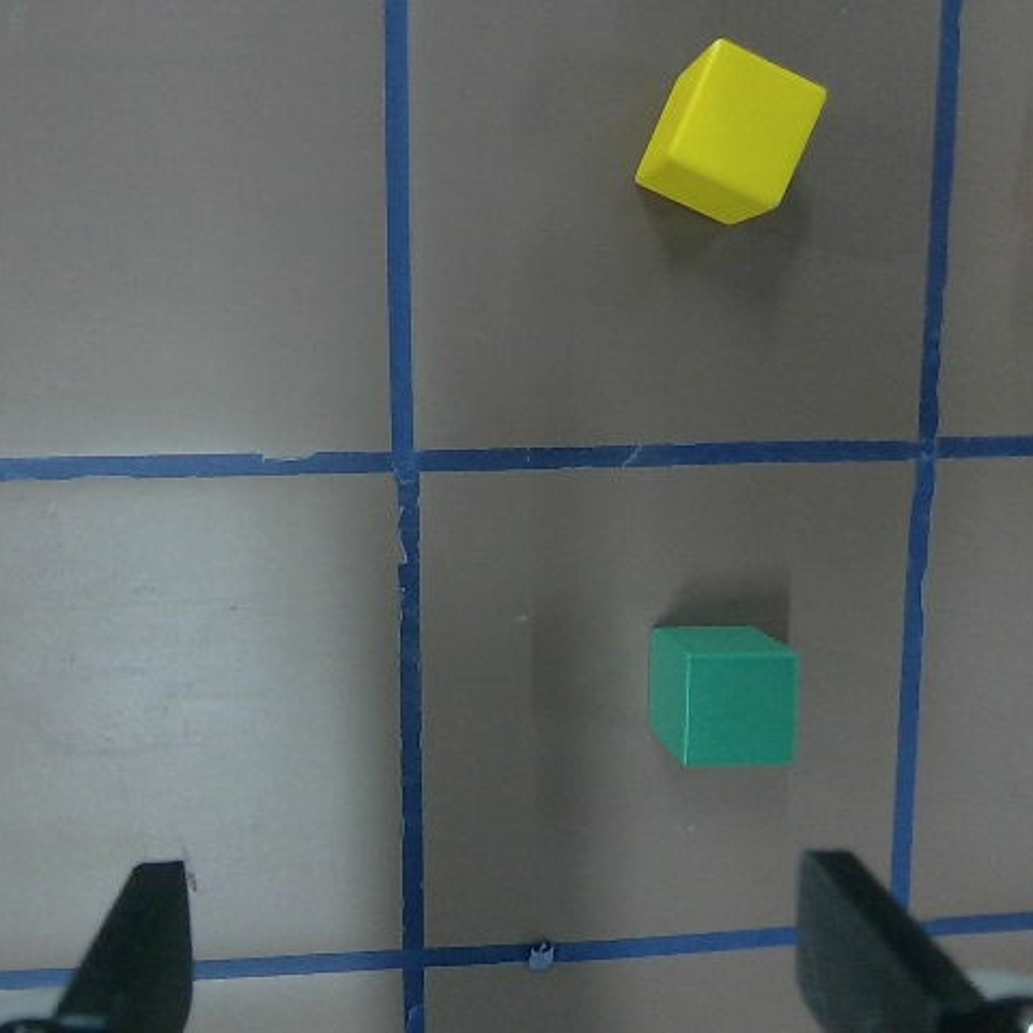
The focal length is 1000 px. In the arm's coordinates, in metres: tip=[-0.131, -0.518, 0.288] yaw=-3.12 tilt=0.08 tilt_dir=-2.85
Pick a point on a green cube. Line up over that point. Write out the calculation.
Green cube: pixel (726, 683)
Spot straight below the gripper: (391, 588)
Error right in the image ≈ 0.137 m
Error up in the image ≈ -0.037 m
Image right, in the arm's axes = (cos(yaw), sin(yaw)) = (cos(-3.12), sin(-3.12)) = (-1.000, -0.022)
Image up, in the arm's axes = (-sin(yaw), cos(yaw)) = (0.022, -1.000)
Move = error right × image right + error up × image up = 0.137 × (-1.000, -0.022) + (-0.037) × (0.022, -1.000) = (-0.138, 0.034) m
Goal = tip + move = (-0.131, -0.518) + (-0.138, 0.034) = (-0.269, -0.484) m
Distance to move = √((-0.138)² + 0.034²) = 0.142 m
Lined up before moving (within 0.02 m)? 0.142 ≥ 0.02, so no
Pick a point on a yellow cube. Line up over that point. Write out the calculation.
Yellow cube: pixel (739, 117)
Spot straight below the gripper: (391, 588)
Error right in the image ≈ 0.137 m
Error up in the image ≈ 0.190 m
Image right, in the arm's axes = (cos(yaw), sin(yaw)) = (cos(-3.12), sin(-3.12)) = (-1.000, -0.022)
Image up, in the arm's axes = (-sin(yaw), cos(yaw)) = (0.022, -1.000)
Move = error right × image right + error up × image up = 0.137 × (-1.000, -0.022) + 0.190 × (0.022, -1.000) = (-0.133, -0.193) m
Goal = tip + move = (-0.131, -0.518) + (-0.133, -0.193) = (-0.264, -0.711) m
Distance to move = √((-0.133)² + (-0.193)²) = 0.234 m
Lined up before moving (within 0.02 m)? 0.234 ≥ 0.02, so no
